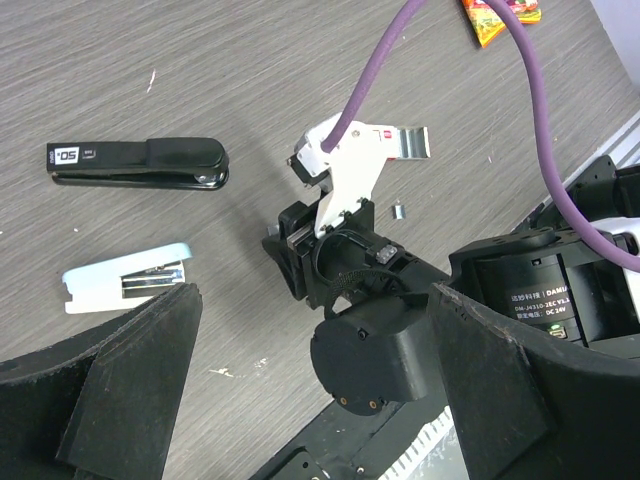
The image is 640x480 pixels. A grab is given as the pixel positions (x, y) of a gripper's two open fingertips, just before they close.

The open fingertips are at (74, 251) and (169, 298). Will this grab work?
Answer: Yes

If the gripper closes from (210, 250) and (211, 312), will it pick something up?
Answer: No

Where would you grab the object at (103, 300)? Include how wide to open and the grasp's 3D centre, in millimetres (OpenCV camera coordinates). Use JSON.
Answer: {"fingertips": [[123, 245], [142, 310]], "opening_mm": 61, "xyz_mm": [-170, 32, 353]}

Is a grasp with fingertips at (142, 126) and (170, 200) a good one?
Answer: Yes

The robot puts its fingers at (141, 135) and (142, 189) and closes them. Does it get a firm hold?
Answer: Yes

